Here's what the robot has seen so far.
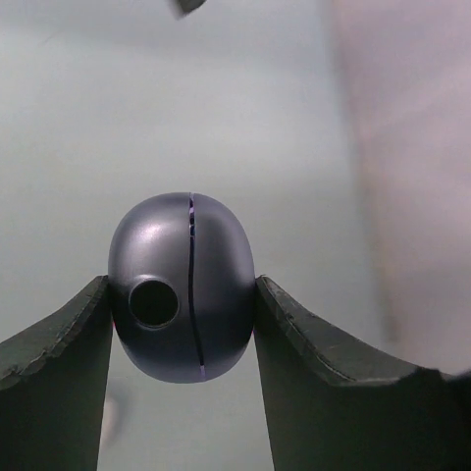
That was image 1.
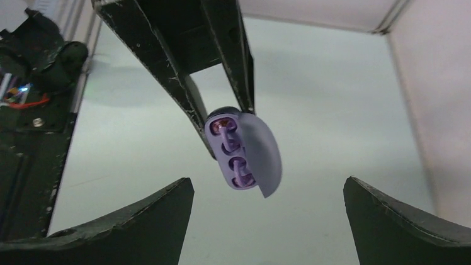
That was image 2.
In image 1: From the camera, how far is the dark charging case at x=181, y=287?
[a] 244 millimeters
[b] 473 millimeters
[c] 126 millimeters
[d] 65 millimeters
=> c
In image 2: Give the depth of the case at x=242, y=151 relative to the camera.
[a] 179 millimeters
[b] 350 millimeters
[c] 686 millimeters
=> a
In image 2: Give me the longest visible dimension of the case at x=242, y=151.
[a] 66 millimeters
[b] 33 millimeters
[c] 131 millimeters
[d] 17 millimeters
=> a
